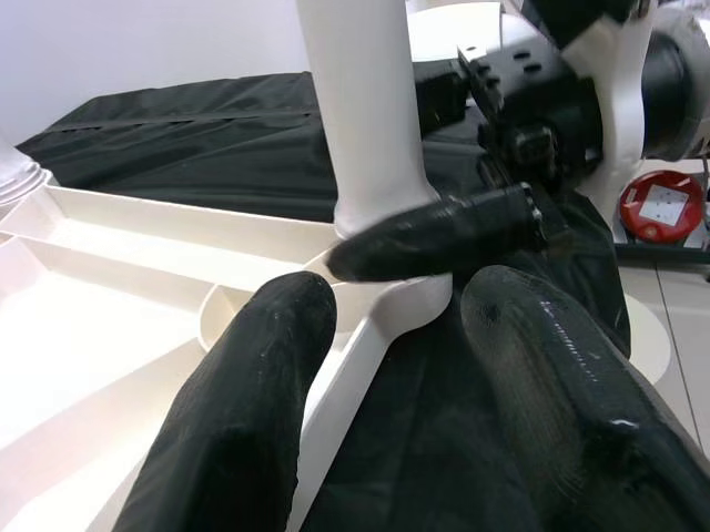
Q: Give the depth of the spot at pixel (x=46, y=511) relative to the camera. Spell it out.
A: One hundred eighty-one millimetres
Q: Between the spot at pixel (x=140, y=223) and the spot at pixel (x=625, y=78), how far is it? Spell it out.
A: Two hundred ninety-six millimetres
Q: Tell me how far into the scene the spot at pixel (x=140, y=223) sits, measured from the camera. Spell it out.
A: Three hundred twelve millimetres
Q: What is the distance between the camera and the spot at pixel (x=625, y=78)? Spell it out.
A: One hundred forty-one millimetres
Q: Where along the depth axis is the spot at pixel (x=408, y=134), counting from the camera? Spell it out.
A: One hundred sixty-one millimetres
